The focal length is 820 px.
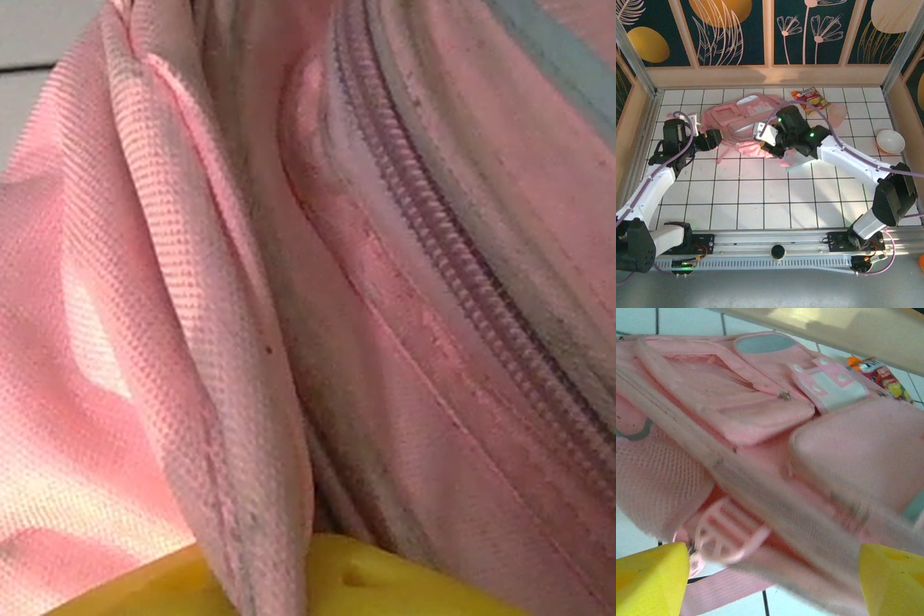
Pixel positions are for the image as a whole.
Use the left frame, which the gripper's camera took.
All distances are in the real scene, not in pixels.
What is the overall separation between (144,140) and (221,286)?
21 mm

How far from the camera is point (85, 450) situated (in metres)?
0.102

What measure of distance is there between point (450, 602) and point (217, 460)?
25mm

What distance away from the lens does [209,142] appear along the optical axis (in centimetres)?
9.5

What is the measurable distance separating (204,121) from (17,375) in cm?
4.2

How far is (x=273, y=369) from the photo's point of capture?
0.085m

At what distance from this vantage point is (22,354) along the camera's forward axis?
0.353ft

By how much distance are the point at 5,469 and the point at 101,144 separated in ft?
0.146

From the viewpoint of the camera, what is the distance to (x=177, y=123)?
9.5 cm

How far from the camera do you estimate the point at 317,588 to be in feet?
0.255

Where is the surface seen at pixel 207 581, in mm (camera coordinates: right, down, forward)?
(-10, 26, 79)

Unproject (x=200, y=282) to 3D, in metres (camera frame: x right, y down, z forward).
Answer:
(-0.011, -0.003, 0.086)

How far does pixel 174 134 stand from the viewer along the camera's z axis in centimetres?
9.4

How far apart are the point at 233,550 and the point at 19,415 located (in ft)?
0.142

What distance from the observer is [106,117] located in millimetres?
102

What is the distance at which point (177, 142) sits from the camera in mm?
94

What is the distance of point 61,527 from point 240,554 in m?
0.039

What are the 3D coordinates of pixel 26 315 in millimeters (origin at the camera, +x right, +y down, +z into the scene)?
(-38, 1, 110)
